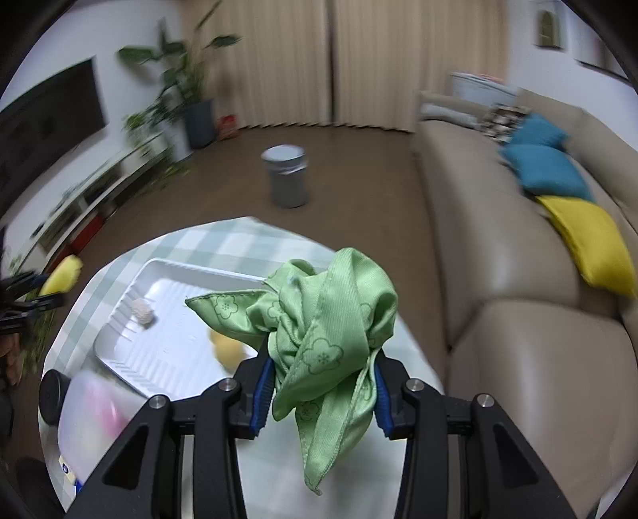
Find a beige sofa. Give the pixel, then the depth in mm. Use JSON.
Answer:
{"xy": [499, 256], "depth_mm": 480}

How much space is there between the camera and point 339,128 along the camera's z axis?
7.180 ft

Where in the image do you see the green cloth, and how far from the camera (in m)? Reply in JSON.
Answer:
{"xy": [327, 339], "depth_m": 0.080}

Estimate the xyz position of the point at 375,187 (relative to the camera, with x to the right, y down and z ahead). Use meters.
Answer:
(0.329, -0.523, 1.339)

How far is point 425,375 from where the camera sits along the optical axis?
9.33 inches

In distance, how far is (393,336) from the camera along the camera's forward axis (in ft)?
0.894

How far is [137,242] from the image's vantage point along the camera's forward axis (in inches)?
46.85

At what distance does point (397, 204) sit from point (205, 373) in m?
1.230

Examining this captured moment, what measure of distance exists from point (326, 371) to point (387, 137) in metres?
2.428

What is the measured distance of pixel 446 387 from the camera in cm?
56.8

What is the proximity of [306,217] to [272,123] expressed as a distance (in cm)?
194.1

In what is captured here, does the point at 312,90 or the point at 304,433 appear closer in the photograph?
the point at 304,433

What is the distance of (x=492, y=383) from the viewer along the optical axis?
346 millimetres

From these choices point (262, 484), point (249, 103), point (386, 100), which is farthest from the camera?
point (249, 103)

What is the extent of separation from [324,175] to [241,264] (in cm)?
127.4

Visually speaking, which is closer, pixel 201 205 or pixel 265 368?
pixel 265 368

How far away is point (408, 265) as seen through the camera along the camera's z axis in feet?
3.089

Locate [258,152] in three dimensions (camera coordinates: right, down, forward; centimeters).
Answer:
(-52.1, -105.6, 184.0)

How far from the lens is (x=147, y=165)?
1.696 metres
